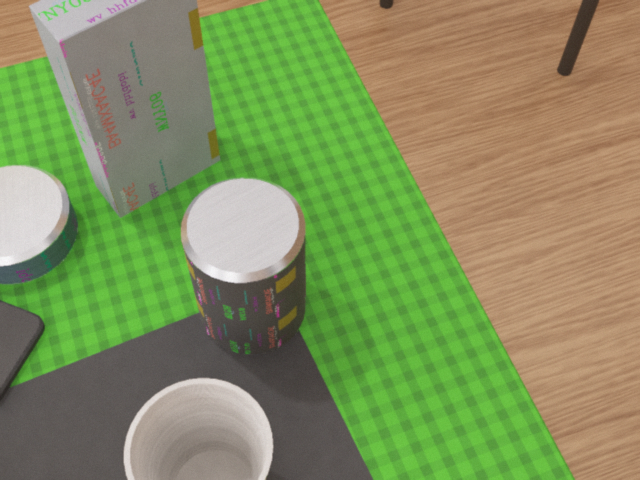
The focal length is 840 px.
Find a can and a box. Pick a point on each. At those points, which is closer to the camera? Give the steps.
Can: pixel (247, 263), depth ≈ 48.0 cm
Box: pixel (133, 91), depth ≈ 53.6 cm
Comparison: 48.0 < 53.6
Answer: can
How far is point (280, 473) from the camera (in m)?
0.527
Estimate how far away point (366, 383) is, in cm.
56.0
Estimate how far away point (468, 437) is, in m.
0.541
